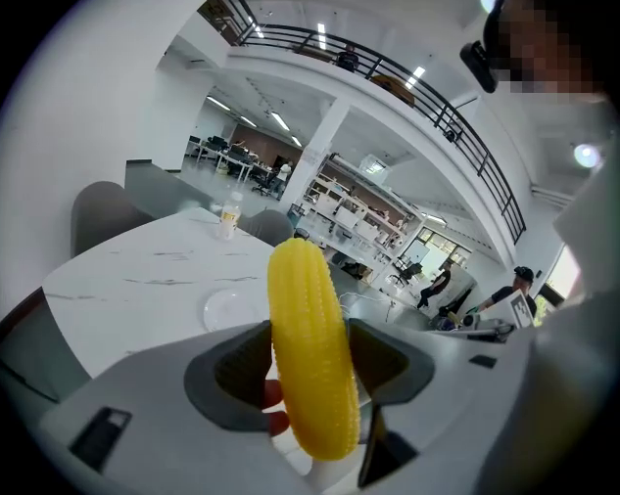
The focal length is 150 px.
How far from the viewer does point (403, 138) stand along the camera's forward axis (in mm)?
1669

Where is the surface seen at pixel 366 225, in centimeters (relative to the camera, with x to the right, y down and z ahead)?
(90.2, -35.1, 224.7)

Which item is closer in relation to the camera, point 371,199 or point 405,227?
point 405,227

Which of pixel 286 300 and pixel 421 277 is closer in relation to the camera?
pixel 286 300

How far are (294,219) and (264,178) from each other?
4022 mm

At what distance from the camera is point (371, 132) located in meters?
2.41

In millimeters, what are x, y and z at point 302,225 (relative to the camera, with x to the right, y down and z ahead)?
(-130, -368, 2432)

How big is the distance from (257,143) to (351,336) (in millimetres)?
6864

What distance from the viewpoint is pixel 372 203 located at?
478.1cm

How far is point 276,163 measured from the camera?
17.165 feet

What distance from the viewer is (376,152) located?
307.6cm

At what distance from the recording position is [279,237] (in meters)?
0.94

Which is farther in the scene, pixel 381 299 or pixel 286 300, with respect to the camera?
pixel 381 299

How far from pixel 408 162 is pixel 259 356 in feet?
11.75

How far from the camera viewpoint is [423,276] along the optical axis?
451.7 centimetres

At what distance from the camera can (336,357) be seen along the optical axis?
8.7cm

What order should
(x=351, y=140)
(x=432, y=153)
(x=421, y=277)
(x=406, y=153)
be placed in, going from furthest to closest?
(x=421, y=277)
(x=351, y=140)
(x=406, y=153)
(x=432, y=153)

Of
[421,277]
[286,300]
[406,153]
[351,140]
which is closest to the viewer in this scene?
[286,300]

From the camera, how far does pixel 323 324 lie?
3.80 inches

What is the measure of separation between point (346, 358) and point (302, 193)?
2278 mm

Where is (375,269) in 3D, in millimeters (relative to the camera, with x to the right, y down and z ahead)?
(1223, 411, 2605)

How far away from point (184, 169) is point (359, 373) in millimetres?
5361

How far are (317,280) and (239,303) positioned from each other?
343 mm
